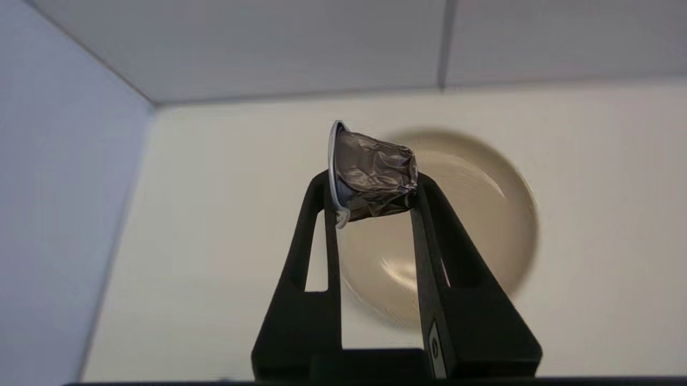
**Question:** So how far away from us is the plate at (482, 224) in this picture? No need to be exact.
**Answer:** About 15 inches.

**Question:** So how far away from us is the surface at (66, 102) in this picture? No need to be exact.
**Answer:** About 15 inches.

**Question:** So how far away from us is the surface at (183, 338) in this picture? No need to be exact.
**Answer:** About 15 inches.

**Question:** So how far away from us is the surface at (582, 251) in this picture? No need to be exact.
**Answer:** About 14 inches.

**Question:** So how far away from us is the surface at (11, 181) in this picture? No need to be exact.
**Answer:** About 13 inches.

